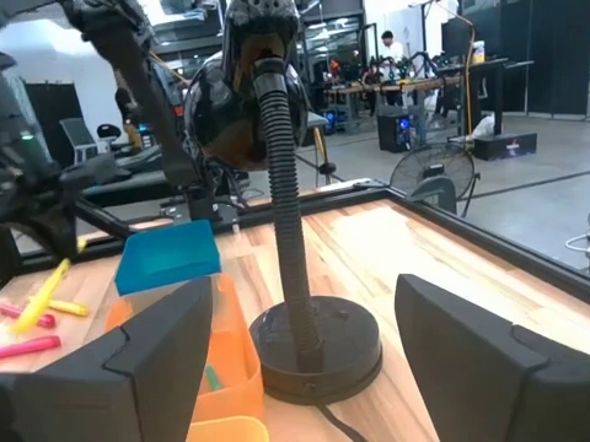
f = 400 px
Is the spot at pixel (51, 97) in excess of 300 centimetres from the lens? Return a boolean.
True
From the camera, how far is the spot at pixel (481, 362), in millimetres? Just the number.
72
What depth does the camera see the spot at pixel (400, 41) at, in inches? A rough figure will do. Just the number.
190
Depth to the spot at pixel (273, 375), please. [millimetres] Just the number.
338
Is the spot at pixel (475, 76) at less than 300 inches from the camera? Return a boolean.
True
